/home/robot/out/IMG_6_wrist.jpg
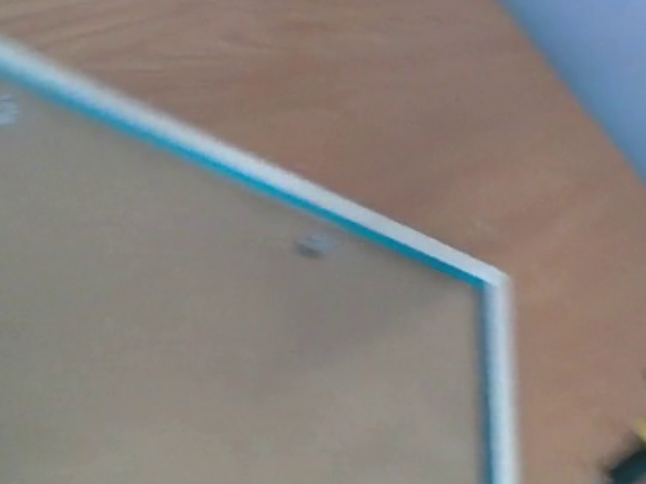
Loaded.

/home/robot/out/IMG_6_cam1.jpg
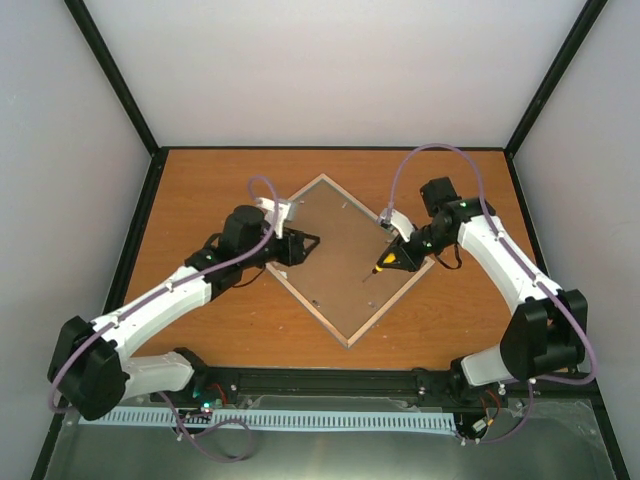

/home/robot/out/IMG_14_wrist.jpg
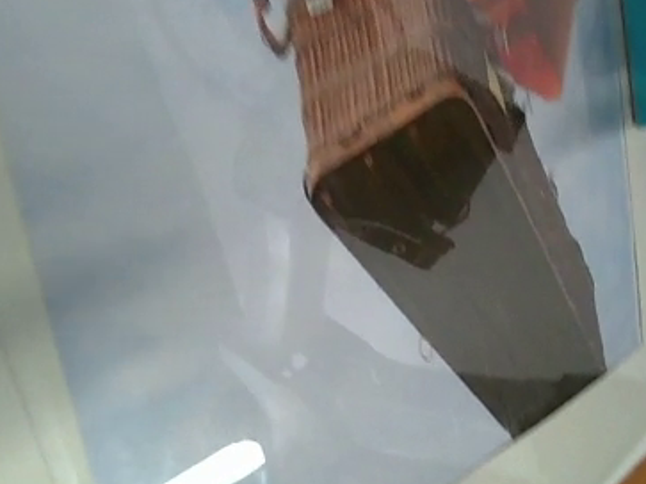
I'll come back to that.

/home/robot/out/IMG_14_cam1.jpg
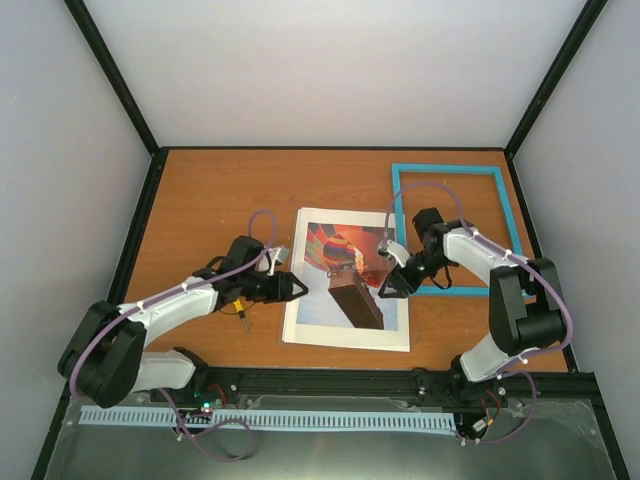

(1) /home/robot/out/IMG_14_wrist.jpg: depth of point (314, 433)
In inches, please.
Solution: 7.1 inches
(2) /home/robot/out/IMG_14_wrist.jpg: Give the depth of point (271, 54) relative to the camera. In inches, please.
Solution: 6.8 inches
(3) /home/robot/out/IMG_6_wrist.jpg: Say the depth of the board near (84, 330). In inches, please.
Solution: 12.1 inches
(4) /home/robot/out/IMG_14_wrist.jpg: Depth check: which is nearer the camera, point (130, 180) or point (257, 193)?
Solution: point (130, 180)
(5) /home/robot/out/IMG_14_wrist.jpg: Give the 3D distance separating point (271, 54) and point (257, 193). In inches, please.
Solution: 1.3 inches
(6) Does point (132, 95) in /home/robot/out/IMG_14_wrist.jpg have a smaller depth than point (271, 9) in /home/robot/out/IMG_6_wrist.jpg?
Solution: yes
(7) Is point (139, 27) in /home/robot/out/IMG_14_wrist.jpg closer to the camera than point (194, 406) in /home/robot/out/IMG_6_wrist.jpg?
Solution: yes
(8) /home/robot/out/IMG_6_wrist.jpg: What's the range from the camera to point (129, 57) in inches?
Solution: 16.4 inches
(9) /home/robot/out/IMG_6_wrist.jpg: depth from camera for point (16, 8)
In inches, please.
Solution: 15.6 inches
